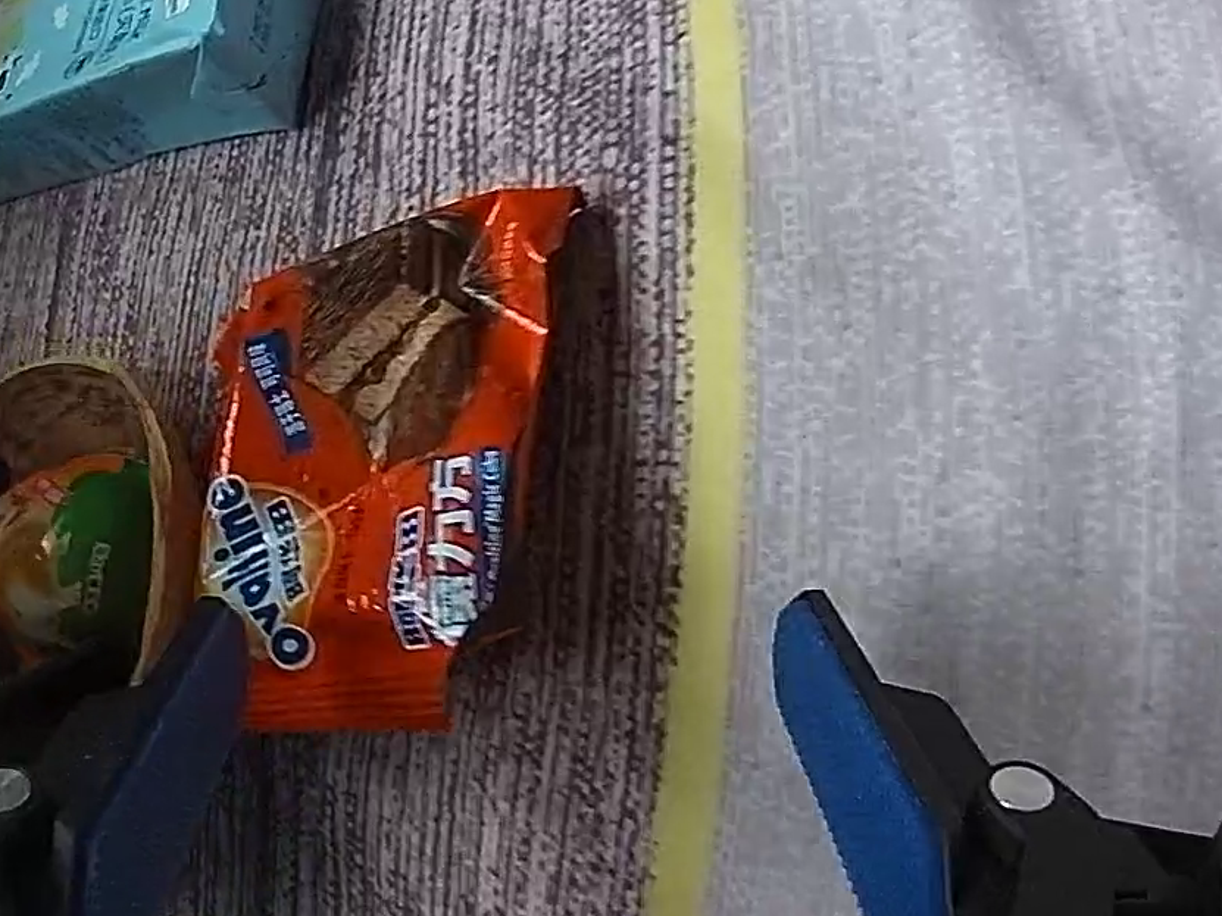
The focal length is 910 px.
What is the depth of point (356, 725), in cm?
13.3
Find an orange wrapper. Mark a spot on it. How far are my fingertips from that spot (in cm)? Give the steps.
Where the fingertips would meet: at (517, 631), depth ≈ 12.9 cm
Orange wrapper: at (365, 497), depth ≈ 14.2 cm
Forward = object depth − fingertip depth = 14.2 − 12.9 = 1.3 cm
Right of the fingertips ≈ -2.4 cm
Down from the fingertips ≈ -1.8 cm
Total distance = √(forward² + right² + down²) = √(1.3² + (-2.4)² + (-1.8)²) = 3.3 cm
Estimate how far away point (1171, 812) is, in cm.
11.1
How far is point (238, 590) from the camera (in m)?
0.140
